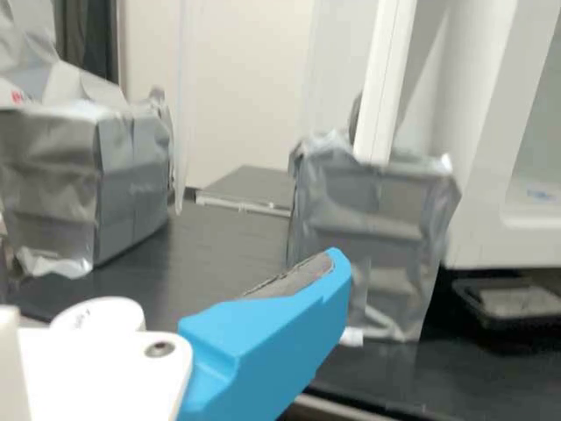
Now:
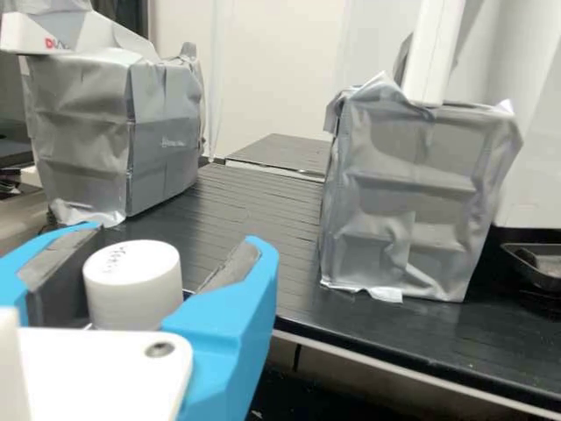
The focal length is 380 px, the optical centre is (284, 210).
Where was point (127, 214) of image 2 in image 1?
[94, 262]
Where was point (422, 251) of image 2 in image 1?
[379, 294]
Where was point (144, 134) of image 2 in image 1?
[112, 183]
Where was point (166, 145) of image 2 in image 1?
[134, 191]
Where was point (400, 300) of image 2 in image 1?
[361, 343]
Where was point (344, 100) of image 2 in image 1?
[302, 155]
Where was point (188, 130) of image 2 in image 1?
[156, 175]
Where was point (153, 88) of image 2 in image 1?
[121, 138]
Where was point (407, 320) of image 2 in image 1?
[367, 363]
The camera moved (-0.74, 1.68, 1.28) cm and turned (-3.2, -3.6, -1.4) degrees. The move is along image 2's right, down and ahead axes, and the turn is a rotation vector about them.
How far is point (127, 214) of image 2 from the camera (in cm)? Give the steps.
In image 1: (94, 262)
Lens distortion: small
Corrected for the turn = (94, 262) rotated by (3.2, 3.6, 1.4) degrees = (123, 235)
Parallax in y = 235 - 214 = 21 px
Pixels from centre = 235 - 210 = 25 px
Depth = (focal length × move down - pixels from centre × move ahead) / parallax = (380 × 1.68 - 25 × 1.28) / 21 = (638.4 - 32) / 21 = 606.4 / 21 = 28.9 cm
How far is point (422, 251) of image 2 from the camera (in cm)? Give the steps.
In image 1: (379, 294)
Lens distortion: small
Corrected for the turn = (379, 294) rotated by (3.2, 3.6, 1.4) degrees = (402, 276)
Parallax in y = 276 - 251 = 25 px
Pixels from centre = 276 - 210 = 66 px
Depth = (focal length × move down - pixels from centre × move ahead) / parallax = (380 × 1.68 - 66 × 1.28) / 25 = (638.4 - 84.48) / 25 = 553.92 / 25 = 22.2 cm
